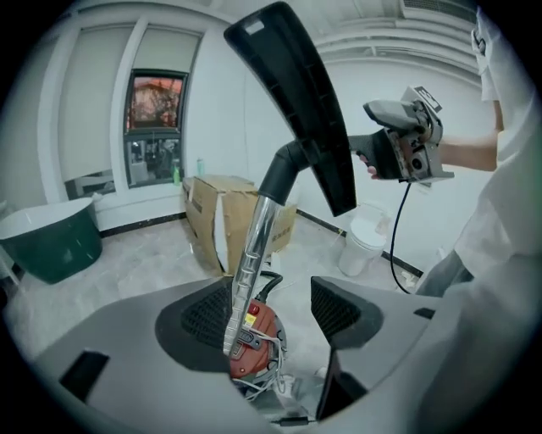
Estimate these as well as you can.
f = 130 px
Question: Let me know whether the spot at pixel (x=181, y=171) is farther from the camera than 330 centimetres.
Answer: nope

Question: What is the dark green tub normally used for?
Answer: It is normally used for bathing.

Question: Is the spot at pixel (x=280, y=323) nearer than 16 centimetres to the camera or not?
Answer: nope

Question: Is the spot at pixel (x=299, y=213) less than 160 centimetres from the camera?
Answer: nope

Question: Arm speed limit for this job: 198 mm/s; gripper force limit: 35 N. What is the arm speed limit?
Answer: The arm speed limit is 198 mm/s.

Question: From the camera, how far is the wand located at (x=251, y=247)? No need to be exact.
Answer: approx. 14 centimetres

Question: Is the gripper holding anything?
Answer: It's unclear; a metal tube with a black head extends up from between the jaws.

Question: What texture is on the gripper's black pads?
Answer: The black pads have a ridged, grid-like texture.

